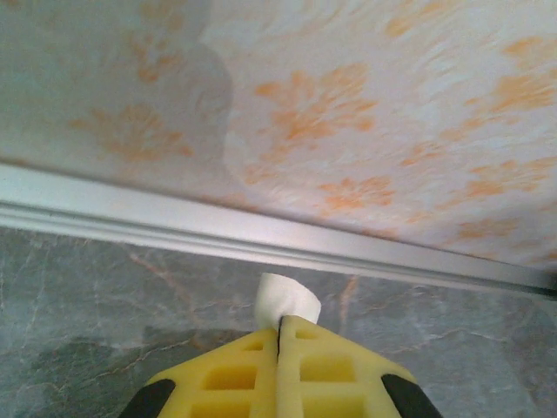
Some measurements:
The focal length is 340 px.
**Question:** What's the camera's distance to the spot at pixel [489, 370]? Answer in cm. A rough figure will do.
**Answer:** Around 29 cm.

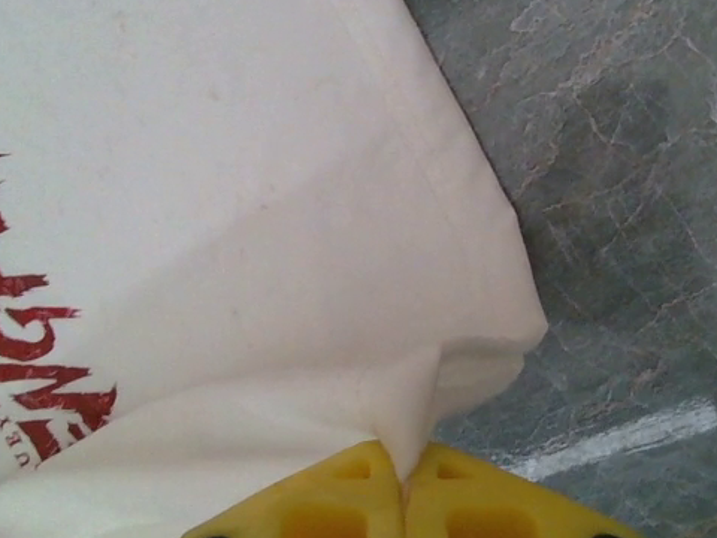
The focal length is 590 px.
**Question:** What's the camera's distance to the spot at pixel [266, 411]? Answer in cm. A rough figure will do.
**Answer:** Around 20 cm.

